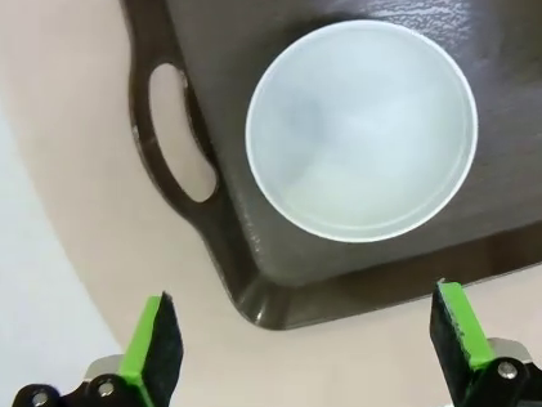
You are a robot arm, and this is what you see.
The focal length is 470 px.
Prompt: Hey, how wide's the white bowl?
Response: 115mm or so.

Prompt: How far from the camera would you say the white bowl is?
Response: It's 267mm away.

